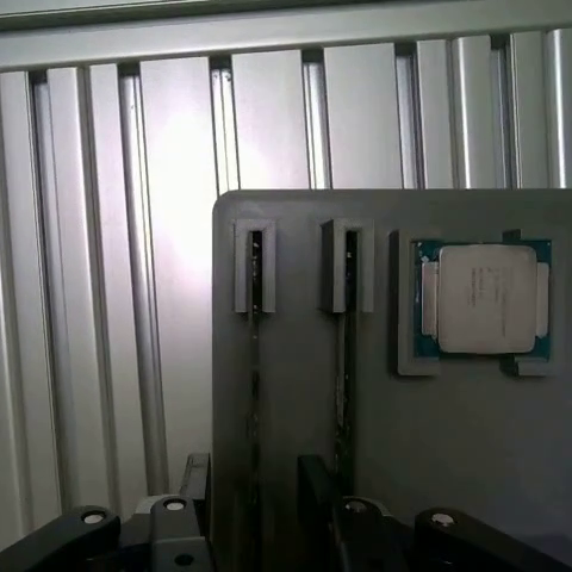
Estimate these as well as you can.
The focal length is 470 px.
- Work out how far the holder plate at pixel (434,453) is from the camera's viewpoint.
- About 19.5 cm from the camera.
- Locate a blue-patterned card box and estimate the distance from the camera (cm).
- The camera can't see the blue-patterned card box from here.
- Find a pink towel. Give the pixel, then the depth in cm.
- No pink towel in view, so I can't say.
